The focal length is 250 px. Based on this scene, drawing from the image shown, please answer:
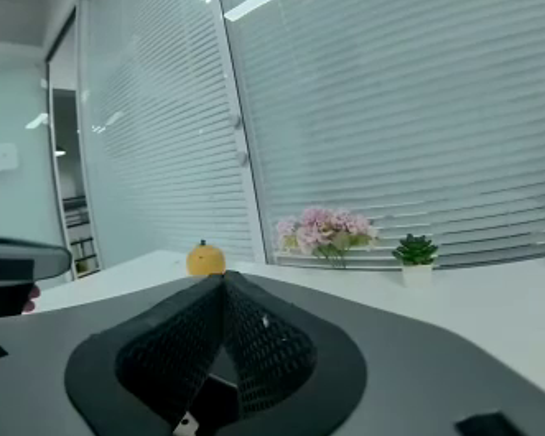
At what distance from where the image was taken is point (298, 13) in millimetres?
453

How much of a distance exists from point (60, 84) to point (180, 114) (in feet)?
7.067

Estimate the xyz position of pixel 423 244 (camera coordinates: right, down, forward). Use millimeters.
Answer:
(269, 56, 437)

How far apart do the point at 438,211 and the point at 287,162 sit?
0.333 meters

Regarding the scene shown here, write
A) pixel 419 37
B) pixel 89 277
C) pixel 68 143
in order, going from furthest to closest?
pixel 68 143 > pixel 89 277 > pixel 419 37

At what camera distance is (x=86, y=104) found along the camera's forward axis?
3.517ft

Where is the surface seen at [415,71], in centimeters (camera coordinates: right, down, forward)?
(28.7, -25.8, 40.2)

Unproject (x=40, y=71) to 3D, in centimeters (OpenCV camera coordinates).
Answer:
(-212.6, -125.1, 139.1)

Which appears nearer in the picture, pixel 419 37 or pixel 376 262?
pixel 419 37

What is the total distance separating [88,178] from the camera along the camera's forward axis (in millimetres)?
1207

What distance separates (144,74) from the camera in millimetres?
753

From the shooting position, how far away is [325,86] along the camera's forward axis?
486 mm

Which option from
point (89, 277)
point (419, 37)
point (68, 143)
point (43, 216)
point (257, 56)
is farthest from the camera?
point (68, 143)

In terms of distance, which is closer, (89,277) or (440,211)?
(440,211)

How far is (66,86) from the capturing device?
167.7 cm

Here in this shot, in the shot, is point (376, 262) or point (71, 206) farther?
point (71, 206)

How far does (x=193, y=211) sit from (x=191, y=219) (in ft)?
0.104

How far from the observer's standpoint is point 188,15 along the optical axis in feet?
1.919

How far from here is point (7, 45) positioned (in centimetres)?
105.4

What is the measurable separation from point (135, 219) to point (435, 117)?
42.36 inches

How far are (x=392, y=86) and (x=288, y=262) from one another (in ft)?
1.501

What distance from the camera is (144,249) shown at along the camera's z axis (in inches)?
39.13

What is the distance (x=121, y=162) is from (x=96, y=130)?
1.092ft
